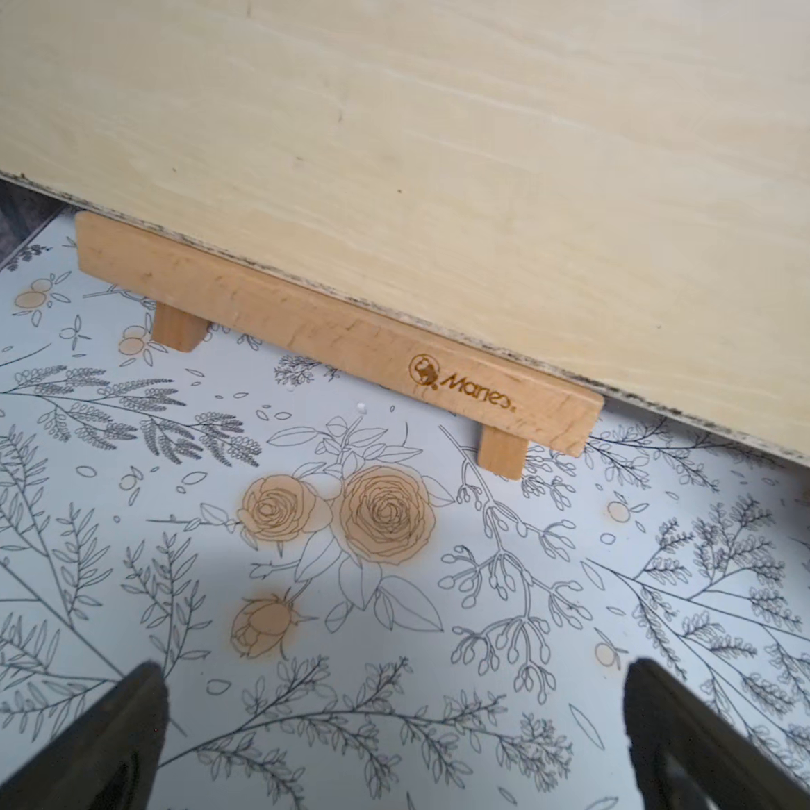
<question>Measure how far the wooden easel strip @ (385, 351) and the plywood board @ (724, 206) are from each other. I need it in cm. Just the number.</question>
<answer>10.4</answer>
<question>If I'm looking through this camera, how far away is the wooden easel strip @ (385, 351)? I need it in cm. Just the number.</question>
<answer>15.6</answer>
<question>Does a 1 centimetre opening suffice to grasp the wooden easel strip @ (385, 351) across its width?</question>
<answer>No</answer>
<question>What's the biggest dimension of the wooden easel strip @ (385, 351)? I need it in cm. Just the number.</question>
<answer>18.9</answer>
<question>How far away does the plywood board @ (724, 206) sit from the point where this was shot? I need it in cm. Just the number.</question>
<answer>13.1</answer>
